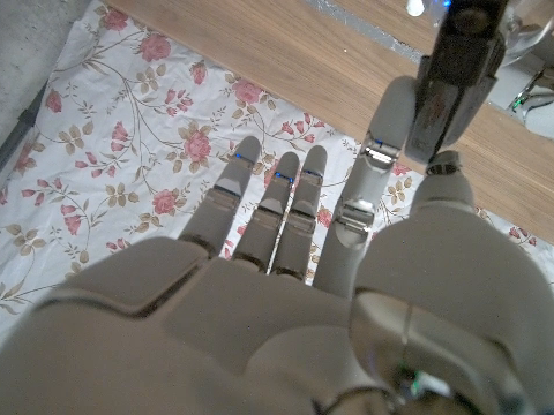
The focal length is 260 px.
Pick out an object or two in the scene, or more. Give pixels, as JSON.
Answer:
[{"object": "bottle", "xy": [538, 17]}, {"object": "black pump", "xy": [458, 60]}]

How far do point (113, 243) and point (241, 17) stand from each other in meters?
0.458

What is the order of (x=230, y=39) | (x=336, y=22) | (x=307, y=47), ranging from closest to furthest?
(x=336, y=22), (x=307, y=47), (x=230, y=39)

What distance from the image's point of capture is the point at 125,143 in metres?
0.574

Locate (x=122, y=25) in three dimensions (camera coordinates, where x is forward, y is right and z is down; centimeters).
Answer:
(58.2, -30.7, -34.1)

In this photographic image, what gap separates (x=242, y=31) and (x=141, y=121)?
283 millimetres

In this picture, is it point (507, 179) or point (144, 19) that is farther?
point (144, 19)

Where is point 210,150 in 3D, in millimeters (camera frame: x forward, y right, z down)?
(575, -136, -111)

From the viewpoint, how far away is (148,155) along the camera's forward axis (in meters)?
0.576

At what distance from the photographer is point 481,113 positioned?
0.318m

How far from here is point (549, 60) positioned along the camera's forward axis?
14.8 cm

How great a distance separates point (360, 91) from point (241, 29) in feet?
0.689

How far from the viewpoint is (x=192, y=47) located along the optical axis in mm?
564

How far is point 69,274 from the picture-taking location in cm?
56.0

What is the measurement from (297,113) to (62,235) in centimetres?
52.0

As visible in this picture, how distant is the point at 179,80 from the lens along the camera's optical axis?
23.03 inches

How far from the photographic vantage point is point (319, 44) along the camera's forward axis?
0.369 meters

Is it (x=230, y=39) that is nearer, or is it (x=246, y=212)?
(x=230, y=39)
